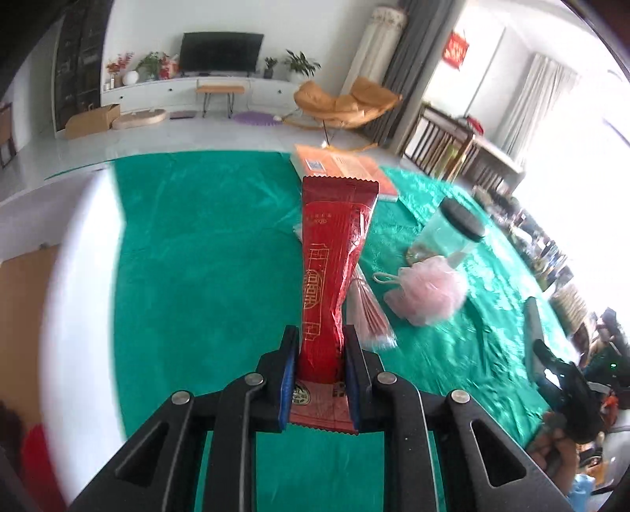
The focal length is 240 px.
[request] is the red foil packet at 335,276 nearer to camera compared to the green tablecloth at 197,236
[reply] yes
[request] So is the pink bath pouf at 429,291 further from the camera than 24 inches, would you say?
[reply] no
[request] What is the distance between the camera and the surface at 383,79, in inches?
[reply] 80.9 inches
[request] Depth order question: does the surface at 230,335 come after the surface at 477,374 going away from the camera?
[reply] no
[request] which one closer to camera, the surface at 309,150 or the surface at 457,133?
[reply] the surface at 309,150
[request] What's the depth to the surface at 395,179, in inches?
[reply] 23.8 inches
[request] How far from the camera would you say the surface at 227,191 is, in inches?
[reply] 15.0 inches
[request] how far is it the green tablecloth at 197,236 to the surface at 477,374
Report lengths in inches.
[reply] 17.8 inches
